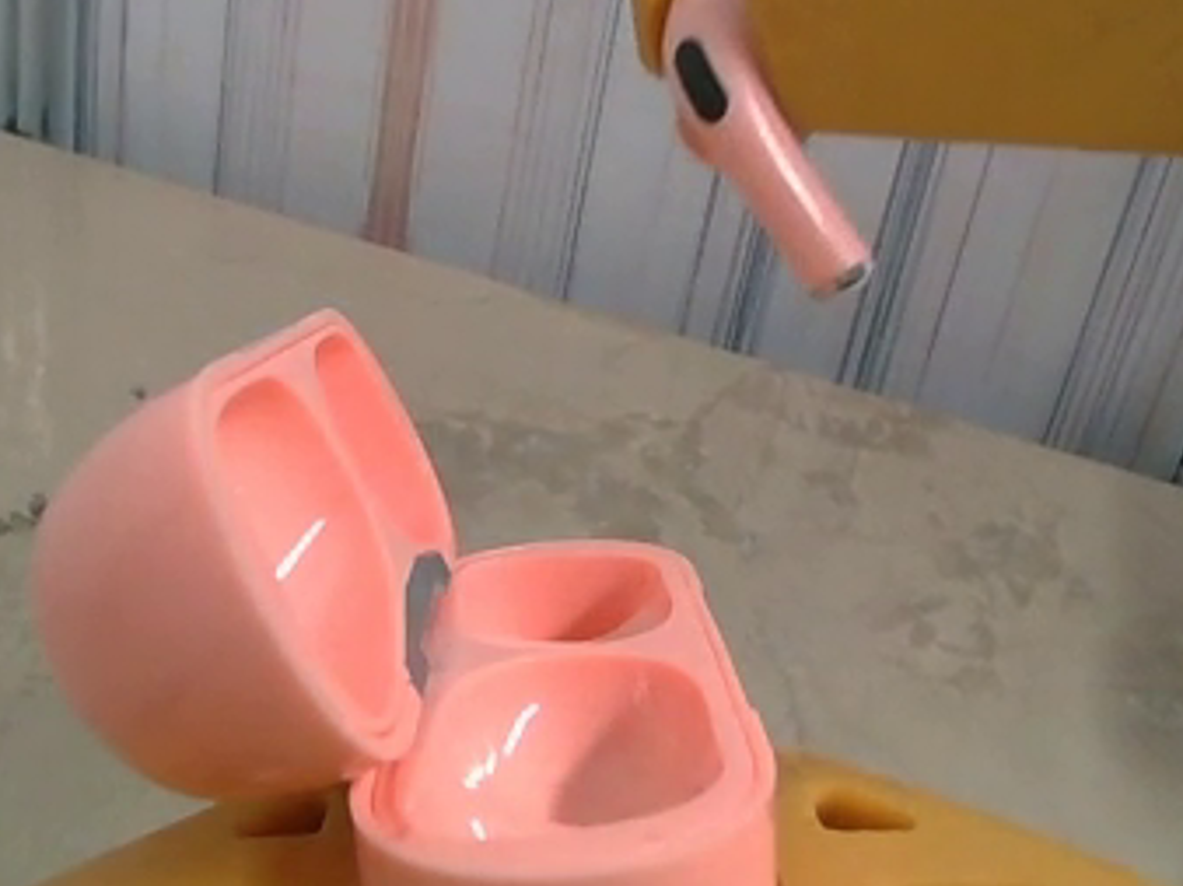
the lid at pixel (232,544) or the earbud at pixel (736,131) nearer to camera the lid
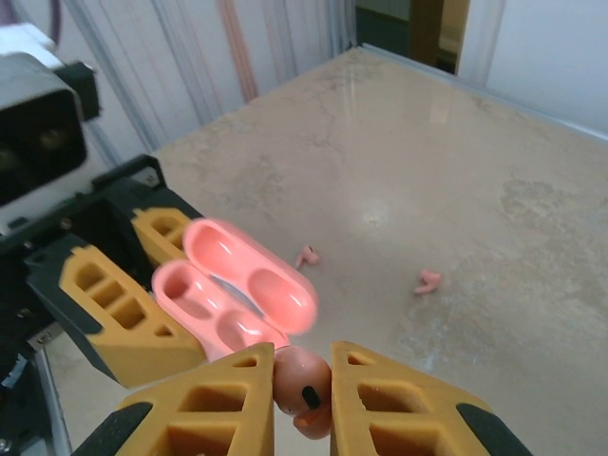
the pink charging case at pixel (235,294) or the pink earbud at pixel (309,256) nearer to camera the pink charging case
